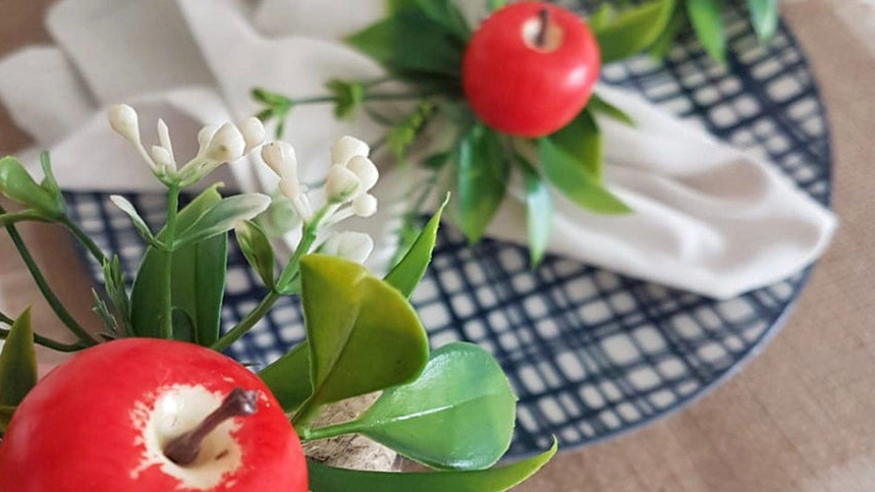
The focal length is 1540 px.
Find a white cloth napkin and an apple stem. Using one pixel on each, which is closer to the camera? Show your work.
White cloth napkin: at (290, 49), depth ≈ 42.3 cm
Apple stem: at (209, 423), depth ≈ 17.2 cm
Compare the depths: 17.2 < 42.3
Closer: apple stem
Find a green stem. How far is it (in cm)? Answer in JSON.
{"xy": [25, 260], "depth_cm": 21.6}
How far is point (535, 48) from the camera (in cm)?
38.2
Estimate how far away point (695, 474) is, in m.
0.400
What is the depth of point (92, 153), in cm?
41.0
